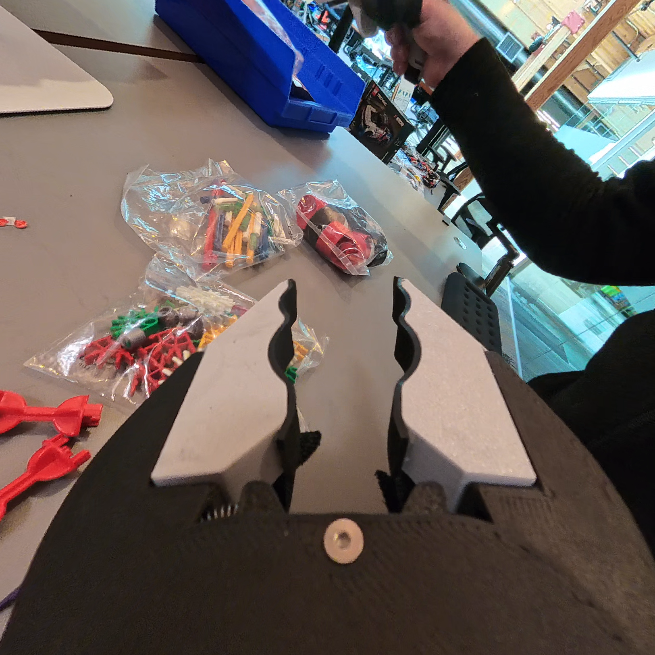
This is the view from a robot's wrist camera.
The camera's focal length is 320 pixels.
Operator: Which of the grey table @ 85,163 and pixel 80,4 is at the front, depth-wise?
Robot: The grey table @ 85,163
Operator: Okay, pixel 411,424 versus pixel 350,366: which one's closer to the camera?
Robot: Pixel 411,424
Operator: Am I right that pixel 416,379 is closer to the camera than pixel 393,361, or not? Answer yes or no.
Robot: Yes
Operator: Would you say pixel 516,271 sits under 600 centimetres away from the camera? Answer yes or no.
Robot: Yes
Operator: depth of pixel 270,126
Robot: 48.5 centimetres
Operator: distance from the grey table @ 85,163 to pixel 270,126?
Robot: 30.3 centimetres
